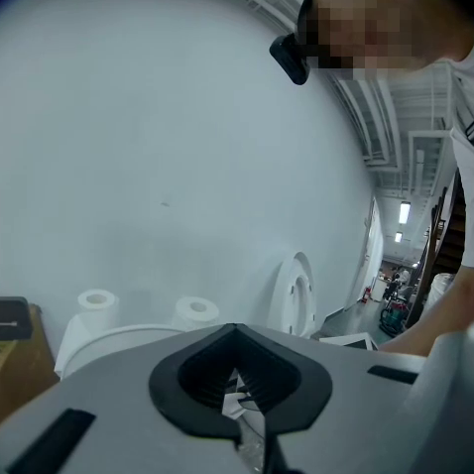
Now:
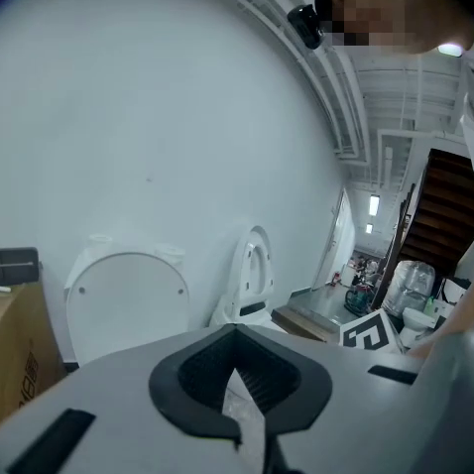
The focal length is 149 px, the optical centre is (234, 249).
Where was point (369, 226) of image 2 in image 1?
[398, 235]
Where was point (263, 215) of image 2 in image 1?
[302, 237]
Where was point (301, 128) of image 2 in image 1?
[333, 134]
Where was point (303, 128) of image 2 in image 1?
[335, 134]
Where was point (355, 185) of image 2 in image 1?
[384, 193]
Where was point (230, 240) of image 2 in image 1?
[267, 271]
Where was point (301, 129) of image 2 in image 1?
[334, 135]
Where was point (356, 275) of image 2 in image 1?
[386, 288]
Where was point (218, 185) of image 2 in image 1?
[253, 206]
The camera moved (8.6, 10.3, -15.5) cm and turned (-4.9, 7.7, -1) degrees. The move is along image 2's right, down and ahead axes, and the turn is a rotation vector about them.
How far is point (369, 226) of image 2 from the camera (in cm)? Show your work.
Same point in image 1: (398, 235)
Lens distortion: too large to triangulate
Estimated depth: about 375.7 cm
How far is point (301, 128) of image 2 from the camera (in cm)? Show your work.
Same point in image 1: (333, 134)
Lens distortion: too large to triangulate
Estimated depth: about 107.8 cm
